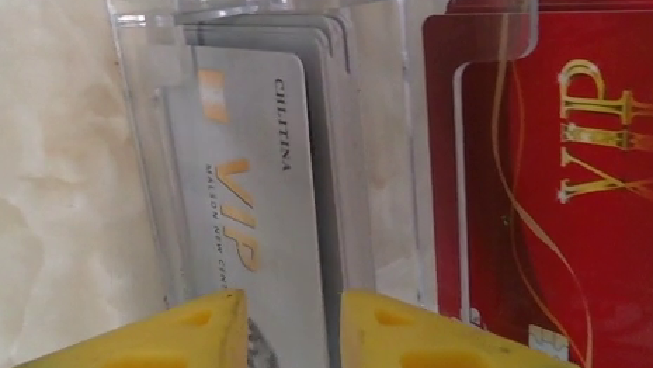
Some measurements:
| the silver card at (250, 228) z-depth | 0.120 m |
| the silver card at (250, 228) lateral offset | 0.010 m left |
